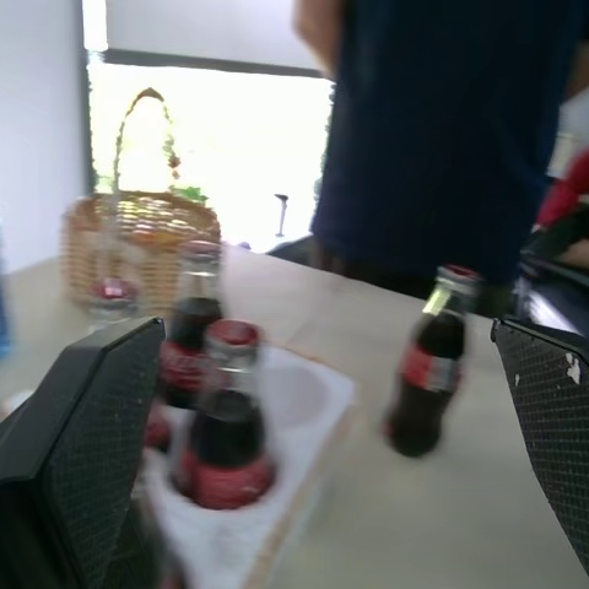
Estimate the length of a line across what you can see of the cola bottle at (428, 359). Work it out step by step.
Physical size ≈ 4.6 cm
Edges: (404, 353), (460, 368)
Size in the image = sqrt((460 - 404)^2 + (368 - 353)^2) = 58 px
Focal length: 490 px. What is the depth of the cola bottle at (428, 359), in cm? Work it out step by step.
Distance from the camera = focal length * physical size / size in the image = 490 * 4.6 / 58 = 38.9 cm
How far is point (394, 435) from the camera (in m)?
0.427
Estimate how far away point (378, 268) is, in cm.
86.3
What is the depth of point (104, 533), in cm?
7.1
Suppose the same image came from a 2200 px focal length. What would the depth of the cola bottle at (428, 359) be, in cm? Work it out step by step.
Distance from the camera = focal length * physical size / size in the image = 2200 * 4.6 / 58 = 174.5 cm
